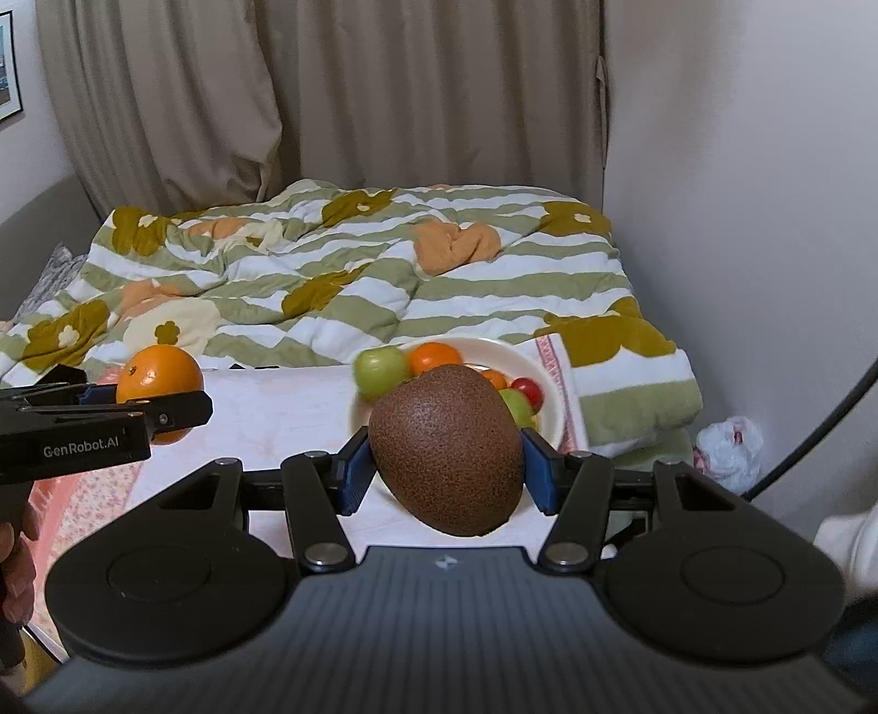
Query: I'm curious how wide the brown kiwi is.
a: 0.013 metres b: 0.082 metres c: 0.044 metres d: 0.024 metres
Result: c
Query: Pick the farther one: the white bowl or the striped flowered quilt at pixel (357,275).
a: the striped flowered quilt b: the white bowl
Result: a
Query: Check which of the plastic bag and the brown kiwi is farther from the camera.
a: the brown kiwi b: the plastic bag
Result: b
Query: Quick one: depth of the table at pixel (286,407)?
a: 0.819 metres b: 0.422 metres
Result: b
